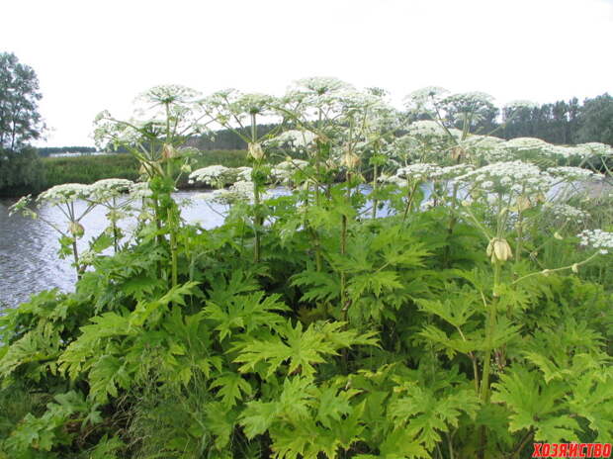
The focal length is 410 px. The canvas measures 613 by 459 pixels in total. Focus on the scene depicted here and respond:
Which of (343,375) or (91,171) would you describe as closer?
(343,375)

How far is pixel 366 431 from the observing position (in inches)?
90.4

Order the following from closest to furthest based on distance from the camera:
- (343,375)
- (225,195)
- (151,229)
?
(343,375) < (151,229) < (225,195)

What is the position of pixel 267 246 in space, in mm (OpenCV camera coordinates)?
(-342, 152, 3611)

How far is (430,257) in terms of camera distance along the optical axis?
3793mm

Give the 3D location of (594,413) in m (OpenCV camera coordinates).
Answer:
(1.33, 0.85, 1.90)

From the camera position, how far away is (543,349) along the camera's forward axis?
8.38 feet

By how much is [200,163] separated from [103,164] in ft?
68.5

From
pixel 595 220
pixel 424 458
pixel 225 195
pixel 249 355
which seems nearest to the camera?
pixel 424 458

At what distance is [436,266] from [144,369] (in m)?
2.49

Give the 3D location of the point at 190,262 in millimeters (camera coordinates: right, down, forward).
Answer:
(-951, 271, 3373)

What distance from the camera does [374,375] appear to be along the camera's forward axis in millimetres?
2492

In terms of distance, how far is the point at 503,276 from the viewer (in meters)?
3.10

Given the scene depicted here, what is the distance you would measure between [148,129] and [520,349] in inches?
123

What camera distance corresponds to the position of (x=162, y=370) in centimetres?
265

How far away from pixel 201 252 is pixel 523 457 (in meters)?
2.60

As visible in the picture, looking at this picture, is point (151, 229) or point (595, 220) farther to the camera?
point (595, 220)

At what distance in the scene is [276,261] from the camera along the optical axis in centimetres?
373

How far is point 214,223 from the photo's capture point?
969 centimetres

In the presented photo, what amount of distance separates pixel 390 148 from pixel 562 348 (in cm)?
330

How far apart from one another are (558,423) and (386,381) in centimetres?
101

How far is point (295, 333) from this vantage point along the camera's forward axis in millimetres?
2615

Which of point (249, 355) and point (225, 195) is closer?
point (249, 355)
